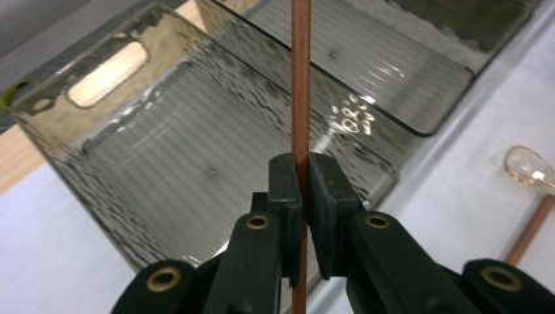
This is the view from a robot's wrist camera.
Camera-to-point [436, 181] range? 25.0 centimetres
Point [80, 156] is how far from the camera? 27.7 centimetres
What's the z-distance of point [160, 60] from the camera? 30.3 centimetres
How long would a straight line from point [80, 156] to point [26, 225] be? 7.9 centimetres
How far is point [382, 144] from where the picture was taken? 22.6 centimetres
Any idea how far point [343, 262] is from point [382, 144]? 17.0 centimetres
